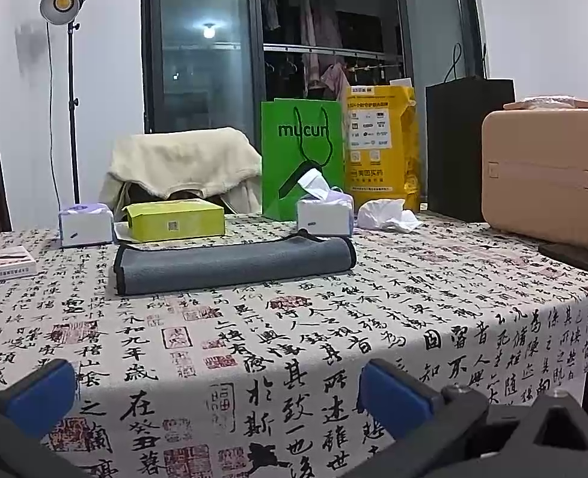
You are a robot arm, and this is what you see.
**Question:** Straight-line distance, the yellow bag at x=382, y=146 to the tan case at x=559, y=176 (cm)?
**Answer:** Roughly 45.7 cm

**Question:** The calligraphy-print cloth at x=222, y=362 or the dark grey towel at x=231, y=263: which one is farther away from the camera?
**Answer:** The dark grey towel

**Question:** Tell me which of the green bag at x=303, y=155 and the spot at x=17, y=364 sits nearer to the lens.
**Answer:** The spot at x=17, y=364

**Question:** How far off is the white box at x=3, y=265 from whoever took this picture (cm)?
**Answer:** Roughly 51.9 cm

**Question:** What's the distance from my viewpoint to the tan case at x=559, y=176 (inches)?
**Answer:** Roughly 26.8 in

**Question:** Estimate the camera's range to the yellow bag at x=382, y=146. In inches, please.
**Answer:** Roughly 41.1 in

